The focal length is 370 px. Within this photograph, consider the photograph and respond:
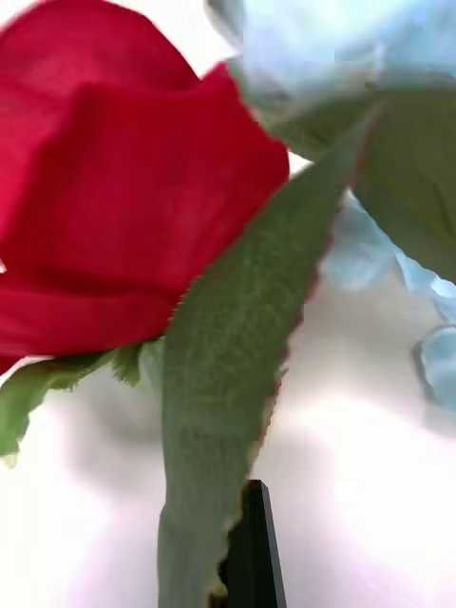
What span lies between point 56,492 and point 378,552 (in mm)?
99

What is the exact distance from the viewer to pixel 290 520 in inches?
4.45

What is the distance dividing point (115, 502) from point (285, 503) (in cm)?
5.1

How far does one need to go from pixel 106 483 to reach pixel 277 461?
0.05 m

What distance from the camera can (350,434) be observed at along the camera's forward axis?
0.12 meters

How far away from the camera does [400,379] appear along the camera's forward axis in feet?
0.42

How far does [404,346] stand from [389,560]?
0.07m

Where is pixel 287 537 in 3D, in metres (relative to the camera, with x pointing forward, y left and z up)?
(0.112, -0.019, -0.071)

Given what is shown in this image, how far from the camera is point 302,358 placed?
0.417 feet

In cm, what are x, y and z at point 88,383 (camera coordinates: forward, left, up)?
(11.7, 4.3, -2.5)

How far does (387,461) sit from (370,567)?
3.1 centimetres

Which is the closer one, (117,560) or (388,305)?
(117,560)

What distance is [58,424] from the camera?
11.2 cm

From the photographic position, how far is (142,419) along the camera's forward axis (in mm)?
116

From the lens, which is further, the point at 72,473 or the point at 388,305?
the point at 388,305

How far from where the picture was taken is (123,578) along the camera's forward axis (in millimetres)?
104

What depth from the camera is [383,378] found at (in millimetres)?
129

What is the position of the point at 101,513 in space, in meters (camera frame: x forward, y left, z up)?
(0.107, 0.036, -0.061)

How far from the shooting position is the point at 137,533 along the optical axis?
0.11 m
